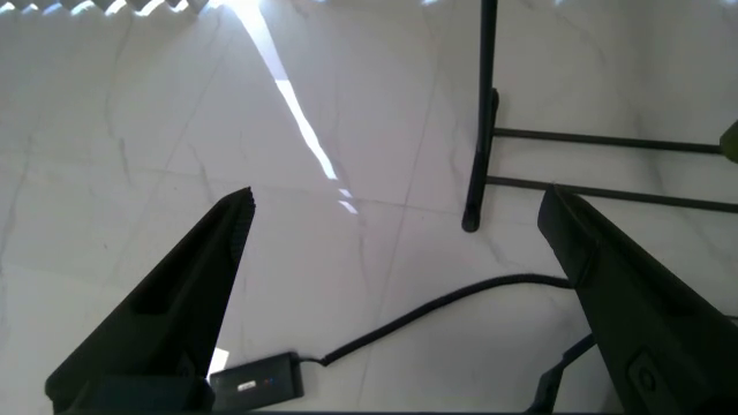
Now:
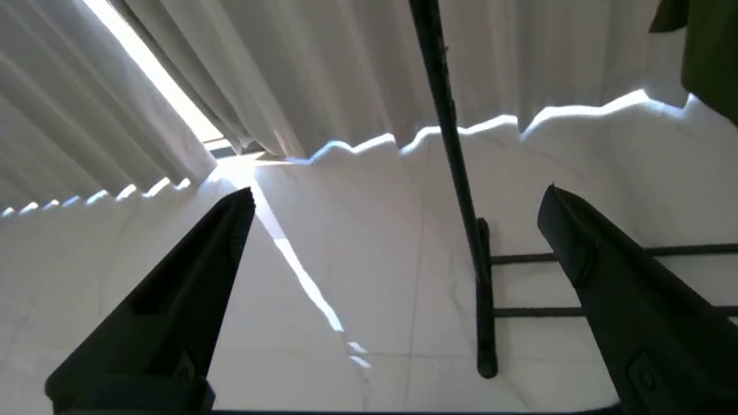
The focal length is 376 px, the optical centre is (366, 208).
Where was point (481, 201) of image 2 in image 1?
[499, 72]
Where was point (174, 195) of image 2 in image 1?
[171, 17]
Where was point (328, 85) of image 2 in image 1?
out of view
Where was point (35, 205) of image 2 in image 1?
[11, 6]
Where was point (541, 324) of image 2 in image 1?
[525, 194]
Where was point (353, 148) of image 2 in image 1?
out of view
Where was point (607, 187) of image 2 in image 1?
[626, 73]
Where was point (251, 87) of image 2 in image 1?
out of view
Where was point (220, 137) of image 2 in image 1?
out of view
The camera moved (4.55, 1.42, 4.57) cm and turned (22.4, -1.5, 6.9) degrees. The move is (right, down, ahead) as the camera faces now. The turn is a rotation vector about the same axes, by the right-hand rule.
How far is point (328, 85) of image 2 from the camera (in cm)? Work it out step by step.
Same point in image 1: out of view, so can't triangulate
Depth by eye ≈ 128.3 cm
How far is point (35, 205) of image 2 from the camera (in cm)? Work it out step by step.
Same point in image 1: (11, 6)
Lens distortion: small
With the camera's turn undone = (11, 6) rotated by (-22.4, 1.5, -6.9) degrees = (51, 208)
Shift in x = 51 - 35 = 16 px
Pixels from centre = 51 - 366 = -315 px
Depth = (focal length × move right - pixels from centre × move ahead) / shift = (376 × 4.55 - (-315) × 4.57) / 16 = (1710.8 - (-1439.55)) / 16 = 3150.35 / 16 = 196.9 cm
